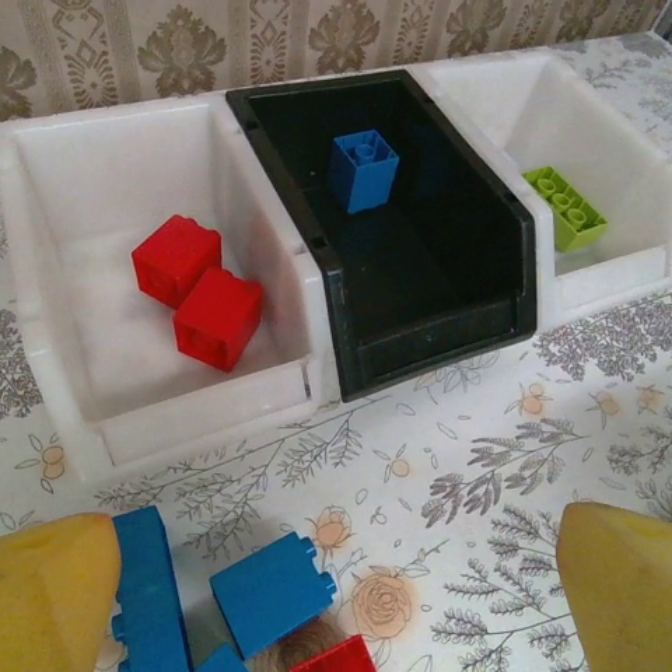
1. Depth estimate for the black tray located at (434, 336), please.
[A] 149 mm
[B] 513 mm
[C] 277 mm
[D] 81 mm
[C] 277 mm
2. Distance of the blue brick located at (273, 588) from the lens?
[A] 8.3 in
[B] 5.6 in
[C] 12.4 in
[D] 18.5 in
[A] 8.3 in
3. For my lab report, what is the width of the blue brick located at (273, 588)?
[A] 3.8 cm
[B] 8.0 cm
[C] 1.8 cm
[A] 3.8 cm
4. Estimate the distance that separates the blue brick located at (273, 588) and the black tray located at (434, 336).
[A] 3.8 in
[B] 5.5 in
[B] 5.5 in
